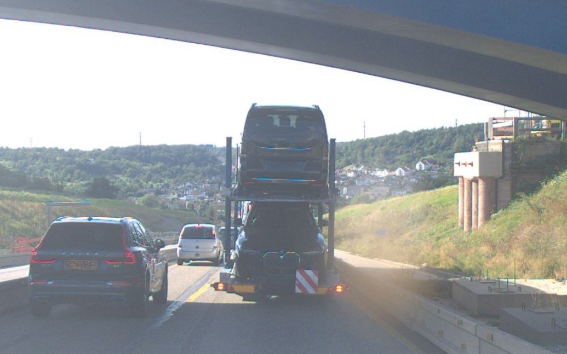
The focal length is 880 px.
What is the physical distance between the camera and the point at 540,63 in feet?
52.3

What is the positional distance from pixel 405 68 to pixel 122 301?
8794mm

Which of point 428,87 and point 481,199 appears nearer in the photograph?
point 428,87

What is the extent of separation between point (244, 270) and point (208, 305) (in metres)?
1.01

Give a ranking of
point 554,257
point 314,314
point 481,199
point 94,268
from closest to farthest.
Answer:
point 94,268 < point 314,314 < point 554,257 < point 481,199

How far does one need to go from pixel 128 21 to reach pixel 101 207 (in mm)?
6958

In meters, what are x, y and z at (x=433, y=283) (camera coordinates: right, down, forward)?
(4.20, 2.84, 24.71)

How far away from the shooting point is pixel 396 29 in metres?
15.7

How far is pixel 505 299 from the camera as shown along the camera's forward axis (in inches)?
844

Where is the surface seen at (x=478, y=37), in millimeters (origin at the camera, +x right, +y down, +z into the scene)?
(3227, -2197, 14776)

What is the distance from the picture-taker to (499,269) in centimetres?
2785

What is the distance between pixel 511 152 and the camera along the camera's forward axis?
45.3m

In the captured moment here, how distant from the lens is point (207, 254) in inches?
1349

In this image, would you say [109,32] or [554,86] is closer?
[554,86]

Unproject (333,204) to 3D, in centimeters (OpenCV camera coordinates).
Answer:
(115, 60, 2030)

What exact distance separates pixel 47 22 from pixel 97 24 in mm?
1613

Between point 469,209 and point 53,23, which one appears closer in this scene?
point 53,23

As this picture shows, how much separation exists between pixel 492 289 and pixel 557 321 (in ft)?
15.8

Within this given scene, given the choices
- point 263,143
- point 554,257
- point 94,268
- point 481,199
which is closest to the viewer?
point 94,268

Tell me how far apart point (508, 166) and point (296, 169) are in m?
30.1

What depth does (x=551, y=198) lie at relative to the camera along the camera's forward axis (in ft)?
124

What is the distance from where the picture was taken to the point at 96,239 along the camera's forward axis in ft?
44.0

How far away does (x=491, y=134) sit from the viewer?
4634 centimetres
